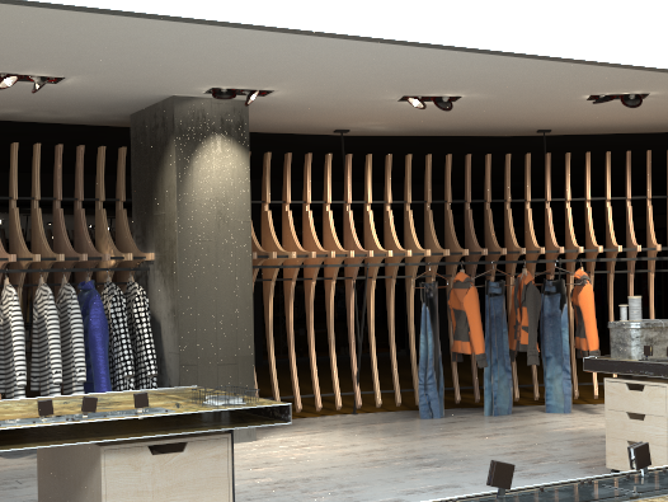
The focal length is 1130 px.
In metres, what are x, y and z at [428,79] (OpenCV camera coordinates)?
(0.71, -1.28, 8.42)

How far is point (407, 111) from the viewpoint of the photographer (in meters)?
9.99

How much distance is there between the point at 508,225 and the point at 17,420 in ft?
23.5

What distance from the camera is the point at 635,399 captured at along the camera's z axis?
676cm

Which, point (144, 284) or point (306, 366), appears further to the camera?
point (306, 366)

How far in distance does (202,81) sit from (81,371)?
239cm

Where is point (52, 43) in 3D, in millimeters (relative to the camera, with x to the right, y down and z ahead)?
(-1710, -1263, 7074)

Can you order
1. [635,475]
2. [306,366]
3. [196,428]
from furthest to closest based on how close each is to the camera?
1. [306,366]
2. [196,428]
3. [635,475]

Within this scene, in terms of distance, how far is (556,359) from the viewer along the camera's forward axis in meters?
10.4

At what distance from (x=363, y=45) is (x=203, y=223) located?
251 cm

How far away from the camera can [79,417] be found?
15.3 feet

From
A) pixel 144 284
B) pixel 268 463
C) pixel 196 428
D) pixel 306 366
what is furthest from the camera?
pixel 306 366

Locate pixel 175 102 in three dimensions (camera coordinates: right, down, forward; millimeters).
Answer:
(-1236, -1168, 9021)

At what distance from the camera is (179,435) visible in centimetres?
496

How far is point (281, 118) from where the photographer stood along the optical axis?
34.0 ft

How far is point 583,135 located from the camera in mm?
12847

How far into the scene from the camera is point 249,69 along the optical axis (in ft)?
26.1

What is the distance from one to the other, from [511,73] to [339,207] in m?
10.6

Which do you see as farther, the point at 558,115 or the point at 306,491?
the point at 558,115

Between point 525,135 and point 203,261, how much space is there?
4.28 metres

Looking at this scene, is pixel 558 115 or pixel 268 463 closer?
pixel 268 463

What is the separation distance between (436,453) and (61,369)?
2915mm

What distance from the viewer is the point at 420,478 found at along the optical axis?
722 cm
